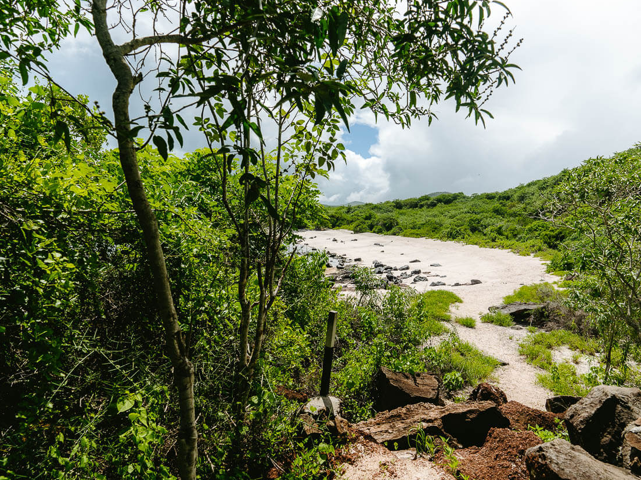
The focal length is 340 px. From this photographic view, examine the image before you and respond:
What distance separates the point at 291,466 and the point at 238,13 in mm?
3357

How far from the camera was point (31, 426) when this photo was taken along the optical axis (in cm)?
260

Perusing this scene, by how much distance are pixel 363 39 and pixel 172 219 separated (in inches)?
84.8

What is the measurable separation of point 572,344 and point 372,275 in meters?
5.10

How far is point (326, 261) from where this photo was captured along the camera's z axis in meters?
6.58

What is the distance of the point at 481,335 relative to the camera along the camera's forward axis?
856 cm

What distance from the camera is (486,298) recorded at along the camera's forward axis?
11.8m

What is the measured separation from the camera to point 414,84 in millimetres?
2376

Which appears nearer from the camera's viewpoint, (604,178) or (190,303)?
(190,303)

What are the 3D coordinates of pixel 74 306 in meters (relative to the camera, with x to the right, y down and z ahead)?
(-1.94, 0.54, 2.96)

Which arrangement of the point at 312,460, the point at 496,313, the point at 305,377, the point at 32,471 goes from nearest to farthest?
the point at 32,471, the point at 312,460, the point at 305,377, the point at 496,313

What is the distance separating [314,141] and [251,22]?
4.86 feet

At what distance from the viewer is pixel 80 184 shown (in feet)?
9.06

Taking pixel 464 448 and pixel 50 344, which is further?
pixel 464 448

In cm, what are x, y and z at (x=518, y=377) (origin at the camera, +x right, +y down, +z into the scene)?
(400, 277, 643)

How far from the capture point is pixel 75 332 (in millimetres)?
2858

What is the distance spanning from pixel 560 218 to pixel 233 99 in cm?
662

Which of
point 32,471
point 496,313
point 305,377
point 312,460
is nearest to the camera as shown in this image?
point 32,471

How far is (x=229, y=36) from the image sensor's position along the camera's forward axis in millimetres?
1333

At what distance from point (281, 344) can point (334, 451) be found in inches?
45.4

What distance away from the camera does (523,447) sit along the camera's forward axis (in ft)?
9.83

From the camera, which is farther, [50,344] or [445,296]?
[445,296]

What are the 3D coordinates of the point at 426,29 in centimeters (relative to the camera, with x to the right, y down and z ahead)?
(62, -121, 196)
